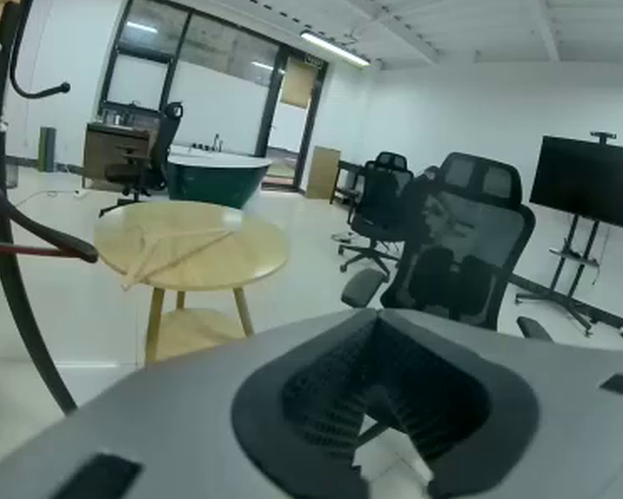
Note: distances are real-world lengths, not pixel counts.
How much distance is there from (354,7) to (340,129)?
145.50 inches

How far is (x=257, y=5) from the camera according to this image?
13.376ft

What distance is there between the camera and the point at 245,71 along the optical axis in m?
5.375

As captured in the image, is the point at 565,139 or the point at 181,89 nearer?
the point at 565,139

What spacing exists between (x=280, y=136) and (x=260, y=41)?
2559 mm

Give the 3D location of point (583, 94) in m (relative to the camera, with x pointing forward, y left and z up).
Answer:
(2.057, -4.288, 2.208)

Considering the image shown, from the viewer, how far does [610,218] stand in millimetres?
1865

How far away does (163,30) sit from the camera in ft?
13.776

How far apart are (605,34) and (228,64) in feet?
24.973

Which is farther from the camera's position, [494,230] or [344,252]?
[344,252]

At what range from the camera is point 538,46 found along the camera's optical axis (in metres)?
2.300

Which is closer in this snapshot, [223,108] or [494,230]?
[494,230]

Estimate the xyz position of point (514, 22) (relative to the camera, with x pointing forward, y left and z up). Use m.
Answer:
(2.040, -3.018, 3.375)

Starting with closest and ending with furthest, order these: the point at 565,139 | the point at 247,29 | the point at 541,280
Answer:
the point at 565,139
the point at 541,280
the point at 247,29

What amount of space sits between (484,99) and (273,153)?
542.5 cm

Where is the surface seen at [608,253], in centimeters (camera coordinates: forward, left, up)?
(222.5, -412.8, -44.7)

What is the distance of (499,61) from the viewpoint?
3.141m

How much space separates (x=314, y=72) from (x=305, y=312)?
6.347m

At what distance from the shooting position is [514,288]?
346.2cm

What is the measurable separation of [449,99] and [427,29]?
1.647m

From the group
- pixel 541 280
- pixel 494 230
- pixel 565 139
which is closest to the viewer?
pixel 494 230

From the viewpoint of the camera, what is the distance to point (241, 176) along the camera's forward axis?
174.35 inches

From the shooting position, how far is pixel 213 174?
13.778 feet
